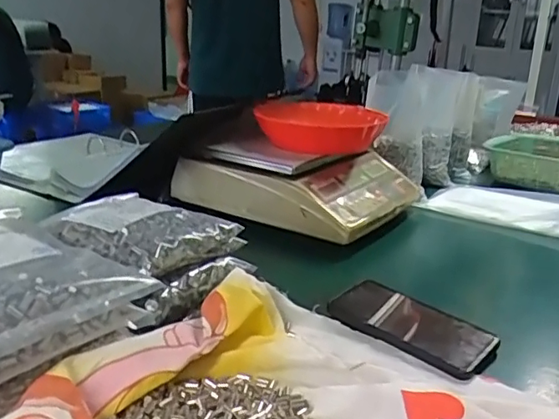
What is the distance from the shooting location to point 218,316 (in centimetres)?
50.7

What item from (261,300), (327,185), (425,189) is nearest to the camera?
(261,300)

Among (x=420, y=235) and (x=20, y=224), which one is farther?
(x=420, y=235)

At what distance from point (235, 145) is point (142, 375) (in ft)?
1.517

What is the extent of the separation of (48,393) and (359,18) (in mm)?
1312

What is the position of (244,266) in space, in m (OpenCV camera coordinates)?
(-0.037, 0.061, 0.597)

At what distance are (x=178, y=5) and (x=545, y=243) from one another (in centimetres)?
170.5

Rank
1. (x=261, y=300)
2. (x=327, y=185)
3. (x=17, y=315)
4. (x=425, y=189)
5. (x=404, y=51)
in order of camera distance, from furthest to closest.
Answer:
(x=404, y=51)
(x=425, y=189)
(x=327, y=185)
(x=261, y=300)
(x=17, y=315)

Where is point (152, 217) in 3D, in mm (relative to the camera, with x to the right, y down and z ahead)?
(-126, 8, 566)

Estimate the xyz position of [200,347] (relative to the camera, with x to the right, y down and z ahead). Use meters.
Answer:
(-0.065, 0.115, 0.468)

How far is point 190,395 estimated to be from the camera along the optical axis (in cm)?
44.9

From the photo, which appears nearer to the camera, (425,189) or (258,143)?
(258,143)

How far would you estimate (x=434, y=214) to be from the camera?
3.030ft

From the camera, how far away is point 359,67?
1.708 m

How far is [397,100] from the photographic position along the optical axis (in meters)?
1.014

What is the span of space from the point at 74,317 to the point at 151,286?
67mm

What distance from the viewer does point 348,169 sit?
0.862m

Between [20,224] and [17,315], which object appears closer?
[17,315]

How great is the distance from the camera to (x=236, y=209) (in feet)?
2.731

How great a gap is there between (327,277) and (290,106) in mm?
351

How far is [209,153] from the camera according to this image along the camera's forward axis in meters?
0.848

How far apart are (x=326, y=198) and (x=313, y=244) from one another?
6.6 centimetres

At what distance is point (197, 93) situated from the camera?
221.5 centimetres
